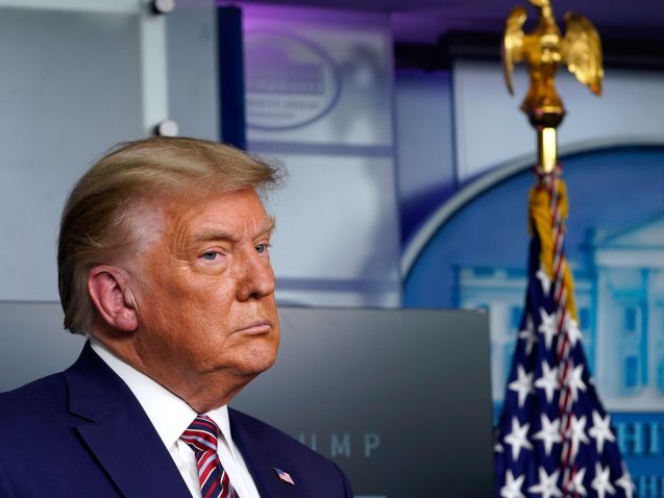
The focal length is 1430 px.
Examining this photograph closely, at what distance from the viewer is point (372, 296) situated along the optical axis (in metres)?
4.99

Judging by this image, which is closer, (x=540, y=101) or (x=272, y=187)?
(x=272, y=187)

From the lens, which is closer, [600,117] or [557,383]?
[557,383]

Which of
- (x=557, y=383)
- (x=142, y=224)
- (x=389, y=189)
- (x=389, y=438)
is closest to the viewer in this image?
(x=142, y=224)

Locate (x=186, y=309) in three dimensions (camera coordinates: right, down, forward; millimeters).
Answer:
(-216, 90, 2110)

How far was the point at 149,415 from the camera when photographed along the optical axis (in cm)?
213

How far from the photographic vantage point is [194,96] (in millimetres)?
4057

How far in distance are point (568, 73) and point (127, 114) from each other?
6.81 ft

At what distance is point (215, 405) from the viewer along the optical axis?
7.13 feet

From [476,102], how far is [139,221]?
10.8ft

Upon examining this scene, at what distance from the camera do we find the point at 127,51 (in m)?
4.03

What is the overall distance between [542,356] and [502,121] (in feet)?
4.55

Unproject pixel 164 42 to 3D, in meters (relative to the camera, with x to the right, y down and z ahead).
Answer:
(-0.48, -0.59, 4.06)

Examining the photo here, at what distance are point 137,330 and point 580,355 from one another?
228 centimetres

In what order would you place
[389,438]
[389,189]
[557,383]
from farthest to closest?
[389,189], [557,383], [389,438]

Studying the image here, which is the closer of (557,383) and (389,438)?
(389,438)

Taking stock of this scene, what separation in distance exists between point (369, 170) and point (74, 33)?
1404 mm

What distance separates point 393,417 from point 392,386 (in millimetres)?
75

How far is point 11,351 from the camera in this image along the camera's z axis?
307 cm

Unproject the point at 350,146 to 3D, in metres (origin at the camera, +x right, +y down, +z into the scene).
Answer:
(0.07, -0.36, 5.06)

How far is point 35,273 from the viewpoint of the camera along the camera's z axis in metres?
3.74

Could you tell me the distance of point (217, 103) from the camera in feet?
13.5

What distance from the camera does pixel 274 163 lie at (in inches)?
94.6
